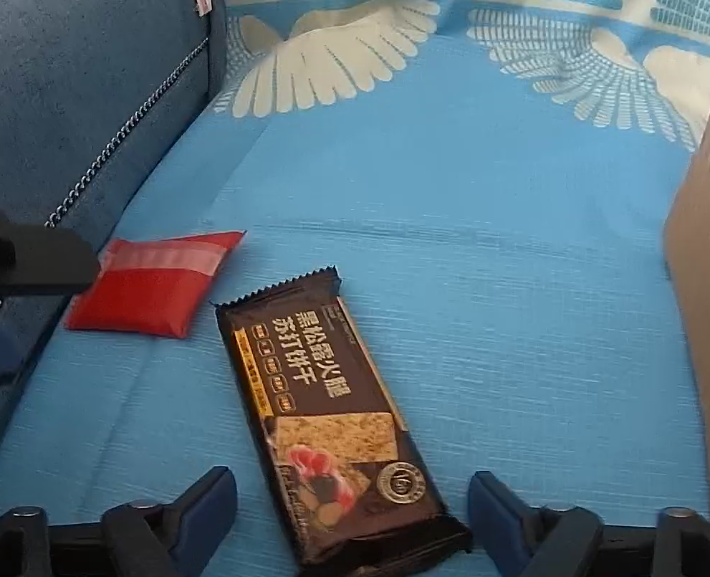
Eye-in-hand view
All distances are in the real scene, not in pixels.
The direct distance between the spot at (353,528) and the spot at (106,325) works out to 6 in.
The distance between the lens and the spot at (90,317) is 9 in.
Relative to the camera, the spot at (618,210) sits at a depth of 10 in.
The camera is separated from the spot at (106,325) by 9 in.
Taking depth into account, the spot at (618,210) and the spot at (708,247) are 3 in apart.
